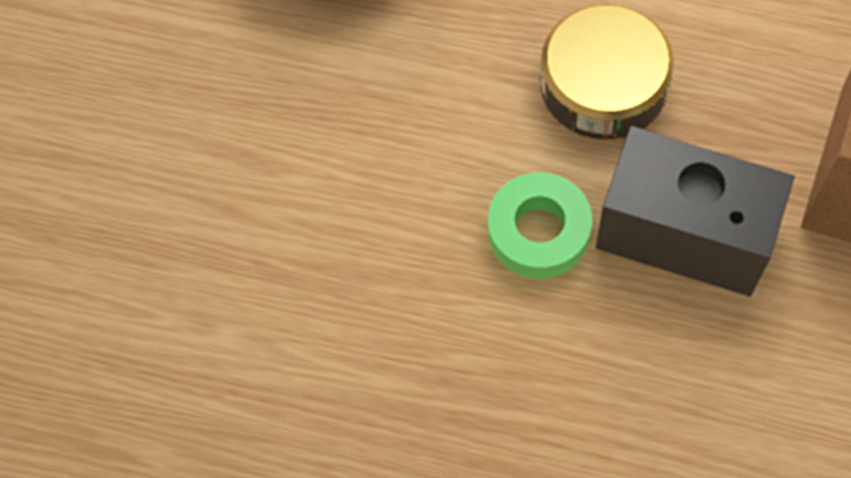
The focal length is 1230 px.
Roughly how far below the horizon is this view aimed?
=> 65 degrees.
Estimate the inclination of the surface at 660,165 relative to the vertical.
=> 90 degrees.
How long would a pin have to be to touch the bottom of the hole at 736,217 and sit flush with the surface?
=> 0.011 meters.
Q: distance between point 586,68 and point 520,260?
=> 0.134 meters.
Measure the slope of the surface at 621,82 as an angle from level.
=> 0 degrees.
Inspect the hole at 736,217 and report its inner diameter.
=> 0.009 meters.
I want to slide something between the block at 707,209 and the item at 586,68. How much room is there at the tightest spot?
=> 0.022 meters.
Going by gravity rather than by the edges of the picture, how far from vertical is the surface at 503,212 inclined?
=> 90 degrees.
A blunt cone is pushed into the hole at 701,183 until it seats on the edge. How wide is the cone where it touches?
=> 0.028 meters.
